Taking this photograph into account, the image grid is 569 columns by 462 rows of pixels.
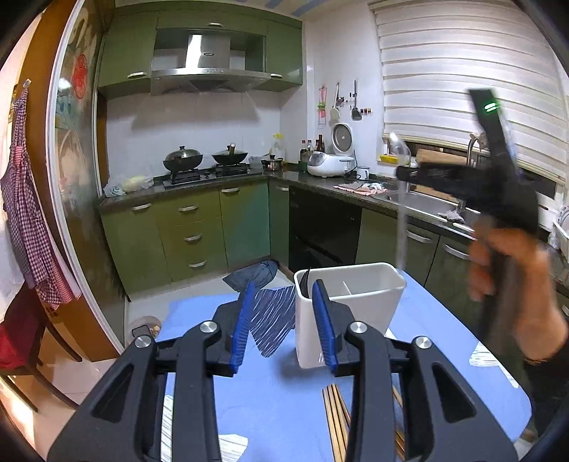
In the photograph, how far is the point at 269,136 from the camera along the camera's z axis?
2.131 meters

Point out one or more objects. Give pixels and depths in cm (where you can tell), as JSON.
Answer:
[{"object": "black fork", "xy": [306, 281], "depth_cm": 28.7}, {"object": "white divided utensil holder", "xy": [350, 302]}, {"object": "sink counter", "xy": [427, 206], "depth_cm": 87.8}, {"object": "blue tablecloth", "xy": [285, 398], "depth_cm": 25.0}, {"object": "spoon", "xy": [401, 210]}, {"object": "red chair", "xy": [21, 338]}]

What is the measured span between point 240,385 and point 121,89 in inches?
76.35

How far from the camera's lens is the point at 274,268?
1.880 meters

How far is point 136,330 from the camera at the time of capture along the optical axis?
94.5 cm

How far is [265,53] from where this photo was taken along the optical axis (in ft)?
4.610

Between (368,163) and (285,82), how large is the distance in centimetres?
106.7

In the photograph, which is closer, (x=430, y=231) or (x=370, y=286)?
(x=370, y=286)

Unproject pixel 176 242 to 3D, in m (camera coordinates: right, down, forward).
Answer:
(-0.763, 0.071, 1.440)

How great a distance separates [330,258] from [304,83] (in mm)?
1602

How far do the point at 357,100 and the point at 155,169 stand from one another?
5.789 feet

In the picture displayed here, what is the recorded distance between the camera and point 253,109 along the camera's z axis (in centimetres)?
193.5

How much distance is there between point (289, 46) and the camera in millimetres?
1466

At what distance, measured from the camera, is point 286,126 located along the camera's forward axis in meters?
2.063

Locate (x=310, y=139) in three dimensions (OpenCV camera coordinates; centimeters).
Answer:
(25.4, -84.7, 185.4)

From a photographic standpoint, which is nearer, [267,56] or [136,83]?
[136,83]

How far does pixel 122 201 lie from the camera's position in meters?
1.128

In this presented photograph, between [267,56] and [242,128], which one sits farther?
[242,128]
